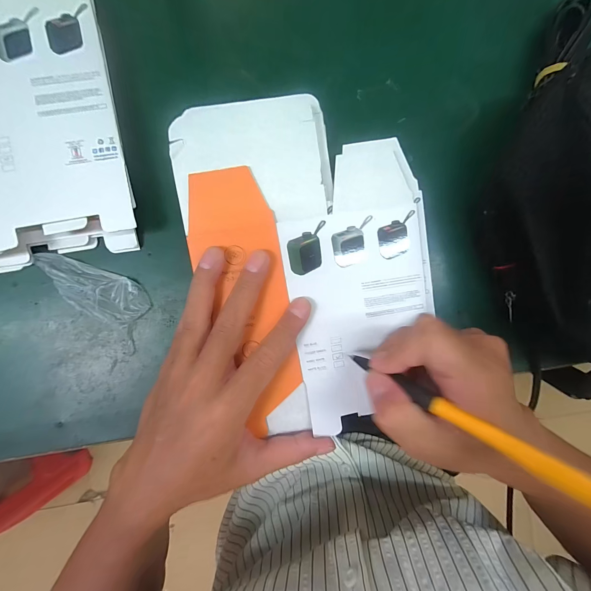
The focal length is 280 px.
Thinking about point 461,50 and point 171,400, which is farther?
point 461,50

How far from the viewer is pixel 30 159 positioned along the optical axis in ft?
0.590

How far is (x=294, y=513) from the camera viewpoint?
29.3 centimetres

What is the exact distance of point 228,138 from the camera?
0.179 meters

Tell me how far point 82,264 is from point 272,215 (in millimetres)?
145

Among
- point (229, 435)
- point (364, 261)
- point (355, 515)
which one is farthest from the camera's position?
point (355, 515)

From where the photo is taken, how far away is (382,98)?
0.702ft

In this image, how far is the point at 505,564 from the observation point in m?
0.194

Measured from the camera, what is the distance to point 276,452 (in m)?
0.189

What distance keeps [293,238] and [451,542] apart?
244mm

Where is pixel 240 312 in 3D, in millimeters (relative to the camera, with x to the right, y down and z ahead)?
(-34, 10, 171)

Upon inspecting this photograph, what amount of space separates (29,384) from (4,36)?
235 mm

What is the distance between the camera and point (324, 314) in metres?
0.194

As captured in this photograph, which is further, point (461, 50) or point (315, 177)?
point (461, 50)

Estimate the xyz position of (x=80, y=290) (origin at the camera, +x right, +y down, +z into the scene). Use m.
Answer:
(-0.154, -0.003, 0.200)

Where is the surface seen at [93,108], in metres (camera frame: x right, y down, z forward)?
(-0.133, -0.123, 0.183)

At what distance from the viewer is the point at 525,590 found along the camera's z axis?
179 mm

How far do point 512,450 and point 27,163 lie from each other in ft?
1.036

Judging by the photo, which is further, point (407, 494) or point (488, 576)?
point (407, 494)

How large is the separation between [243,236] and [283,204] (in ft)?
0.113

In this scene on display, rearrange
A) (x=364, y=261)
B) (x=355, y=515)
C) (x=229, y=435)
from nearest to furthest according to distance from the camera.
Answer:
(x=229, y=435)
(x=364, y=261)
(x=355, y=515)

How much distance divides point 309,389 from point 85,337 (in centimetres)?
16.8

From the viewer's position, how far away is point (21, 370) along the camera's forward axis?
204 mm
